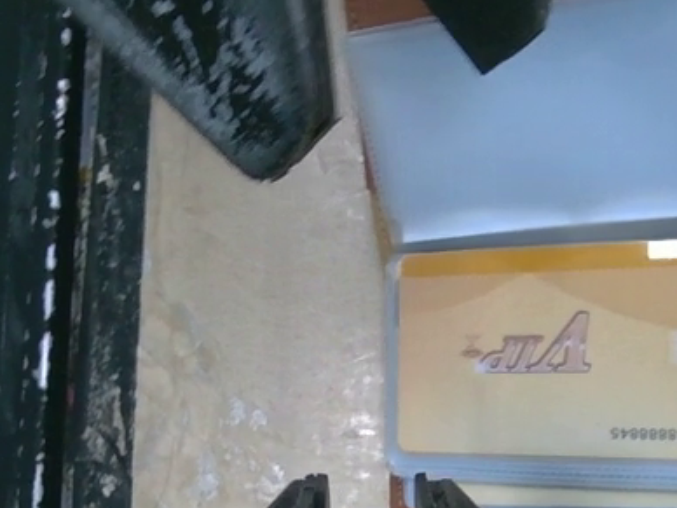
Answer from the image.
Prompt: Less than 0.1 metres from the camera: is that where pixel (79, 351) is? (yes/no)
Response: no

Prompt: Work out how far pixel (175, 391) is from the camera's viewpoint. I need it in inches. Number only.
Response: 9.9

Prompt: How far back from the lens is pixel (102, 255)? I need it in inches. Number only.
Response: 10.7

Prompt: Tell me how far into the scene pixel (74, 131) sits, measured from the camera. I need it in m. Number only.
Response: 0.281

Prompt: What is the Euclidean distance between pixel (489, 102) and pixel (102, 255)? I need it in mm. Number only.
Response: 151

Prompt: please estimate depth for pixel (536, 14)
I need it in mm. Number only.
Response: 130

